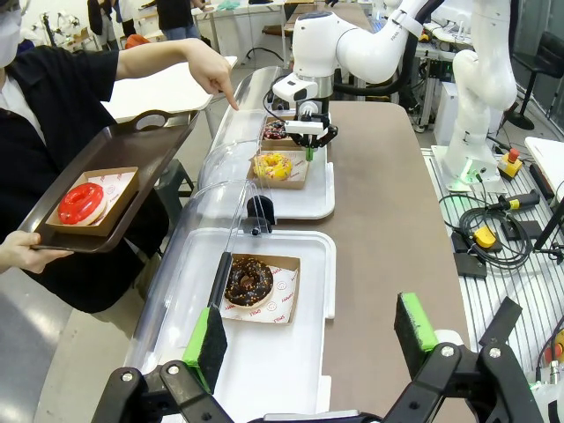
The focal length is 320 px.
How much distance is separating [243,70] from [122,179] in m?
3.599

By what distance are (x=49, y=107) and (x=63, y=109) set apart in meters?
0.035

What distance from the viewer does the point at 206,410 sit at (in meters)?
0.078

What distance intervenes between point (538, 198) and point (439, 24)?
78.75 inches

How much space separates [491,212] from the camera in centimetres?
80.2

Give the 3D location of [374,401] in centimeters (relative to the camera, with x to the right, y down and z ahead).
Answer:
(14.2, 28.3, 41.4)

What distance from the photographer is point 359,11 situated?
212.8 cm

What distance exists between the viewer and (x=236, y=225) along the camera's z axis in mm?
646

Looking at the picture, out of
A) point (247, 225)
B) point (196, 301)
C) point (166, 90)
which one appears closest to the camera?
point (196, 301)

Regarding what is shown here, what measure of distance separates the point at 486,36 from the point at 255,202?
0.690 metres

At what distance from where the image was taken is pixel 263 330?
50.6 centimetres

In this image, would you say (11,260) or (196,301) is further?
(196,301)

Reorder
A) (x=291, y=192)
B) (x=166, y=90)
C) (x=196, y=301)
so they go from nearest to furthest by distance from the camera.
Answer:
(x=196, y=301), (x=291, y=192), (x=166, y=90)

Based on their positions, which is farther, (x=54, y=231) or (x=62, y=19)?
(x=62, y=19)

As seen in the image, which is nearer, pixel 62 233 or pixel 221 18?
pixel 62 233

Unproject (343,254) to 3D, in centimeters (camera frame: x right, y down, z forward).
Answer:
(12.1, 7.5, 60.7)

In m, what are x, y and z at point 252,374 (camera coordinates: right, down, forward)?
(-0.044, 0.247, 0.455)

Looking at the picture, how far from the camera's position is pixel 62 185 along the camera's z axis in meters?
0.469

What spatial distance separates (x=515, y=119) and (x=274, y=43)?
293.9cm

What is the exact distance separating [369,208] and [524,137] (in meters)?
2.637

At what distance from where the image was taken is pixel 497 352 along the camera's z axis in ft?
0.267

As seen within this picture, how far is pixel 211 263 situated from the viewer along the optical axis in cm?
60.0

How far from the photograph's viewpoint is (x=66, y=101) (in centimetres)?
51.2
